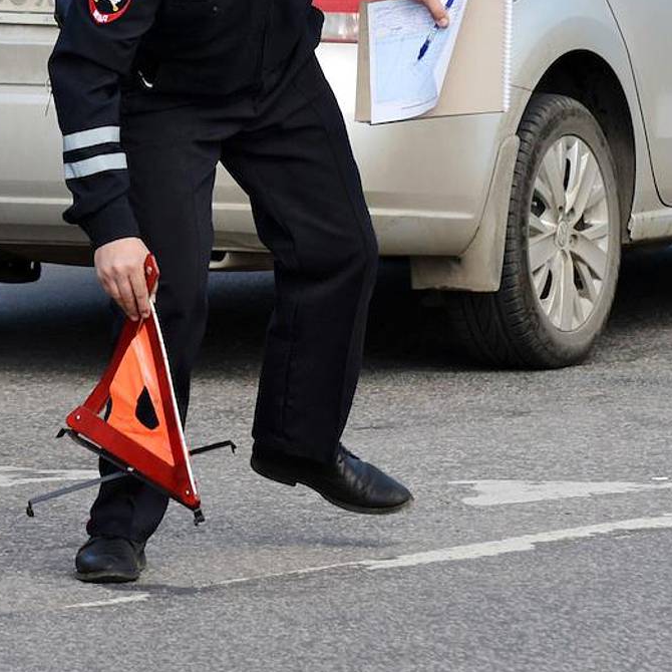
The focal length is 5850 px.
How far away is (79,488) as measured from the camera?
10.6 metres

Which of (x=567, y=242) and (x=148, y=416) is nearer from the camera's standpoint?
(x=148, y=416)

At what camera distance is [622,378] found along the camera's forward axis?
15542 mm

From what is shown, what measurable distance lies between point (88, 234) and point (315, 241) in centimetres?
98

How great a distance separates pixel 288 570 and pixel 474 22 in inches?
55.7

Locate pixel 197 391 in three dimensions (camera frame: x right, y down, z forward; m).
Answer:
(-0.36, 0.14, 15.21)

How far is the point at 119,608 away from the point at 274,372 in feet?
3.81

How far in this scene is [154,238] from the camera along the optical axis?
1056cm

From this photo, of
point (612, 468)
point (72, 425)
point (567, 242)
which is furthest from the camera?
point (567, 242)

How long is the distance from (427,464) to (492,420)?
1.16m

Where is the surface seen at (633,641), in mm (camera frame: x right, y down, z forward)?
(493, 506, 9719)

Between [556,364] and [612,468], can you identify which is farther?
[556,364]

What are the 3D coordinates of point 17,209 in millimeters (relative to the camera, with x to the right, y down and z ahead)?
(-809, -322, 14868)

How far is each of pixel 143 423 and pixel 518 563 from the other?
2.71 ft

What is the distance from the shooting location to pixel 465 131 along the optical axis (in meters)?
14.8

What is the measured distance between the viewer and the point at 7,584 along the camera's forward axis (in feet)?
34.9

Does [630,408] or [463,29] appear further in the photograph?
[630,408]

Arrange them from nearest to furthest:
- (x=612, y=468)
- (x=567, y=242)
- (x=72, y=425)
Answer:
(x=72, y=425) → (x=612, y=468) → (x=567, y=242)

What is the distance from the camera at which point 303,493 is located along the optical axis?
1253 cm

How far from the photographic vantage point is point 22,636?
32.1ft

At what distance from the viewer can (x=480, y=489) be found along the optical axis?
12.4m

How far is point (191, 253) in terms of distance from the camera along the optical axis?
10629mm

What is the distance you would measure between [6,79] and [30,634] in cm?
509
